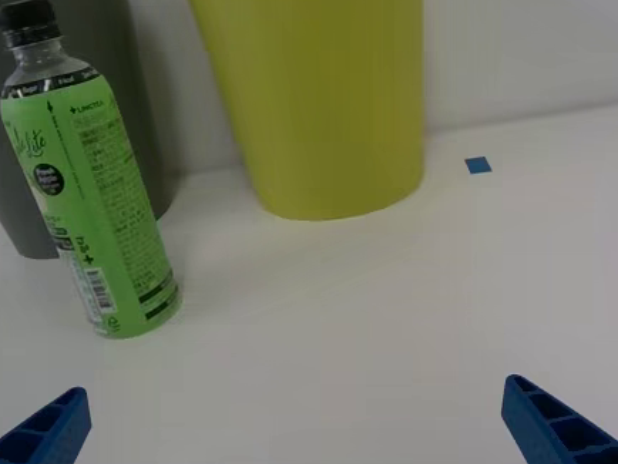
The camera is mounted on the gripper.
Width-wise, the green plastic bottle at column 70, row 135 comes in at 6 cm.
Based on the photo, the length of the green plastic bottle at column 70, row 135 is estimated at 20 cm.
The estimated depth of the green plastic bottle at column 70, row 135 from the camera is 30 cm.
